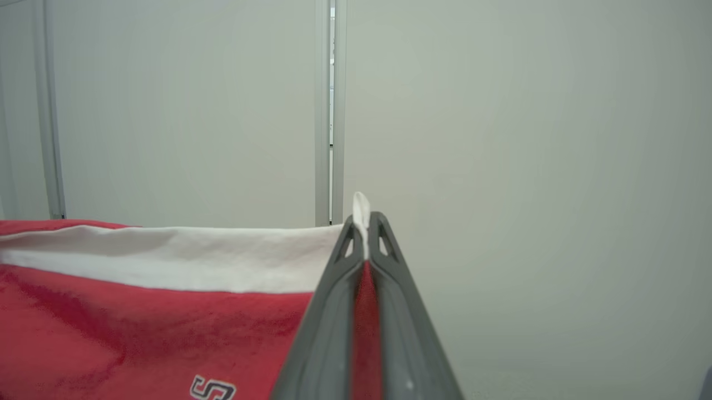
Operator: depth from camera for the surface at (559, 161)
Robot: approximately 62 centimeters
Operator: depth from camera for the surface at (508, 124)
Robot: approximately 63 centimeters
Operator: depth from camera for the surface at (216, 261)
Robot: approximately 14 centimeters
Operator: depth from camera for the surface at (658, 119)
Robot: approximately 57 centimeters
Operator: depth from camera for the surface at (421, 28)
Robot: approximately 65 centimeters
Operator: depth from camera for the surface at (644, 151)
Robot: approximately 58 centimeters
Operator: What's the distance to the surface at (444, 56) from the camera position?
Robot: approximately 65 centimeters
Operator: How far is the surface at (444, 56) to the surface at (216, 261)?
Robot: approximately 69 centimeters
